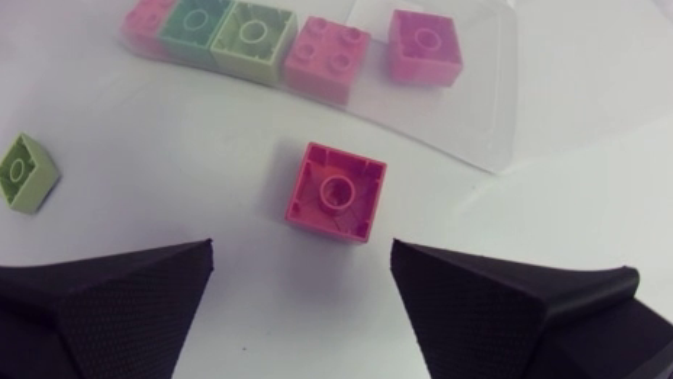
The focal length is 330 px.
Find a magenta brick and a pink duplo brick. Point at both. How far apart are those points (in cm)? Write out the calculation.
Magenta brick: pixel (324, 63), depth ≈ 14.4 cm
Pink duplo brick: pixel (340, 179), depth ≈ 13.0 cm
Difference in the image plane ≈ 5.2 cm
Depth difference = 14.4 - 13.0 = 1.4 cm
Straight-line distance = √(difference in the image plane² + depth difference²) = √(5.2² + 1.4²) = 5.4 cm
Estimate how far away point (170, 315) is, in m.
0.076
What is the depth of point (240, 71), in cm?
16.0
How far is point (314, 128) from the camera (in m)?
0.157
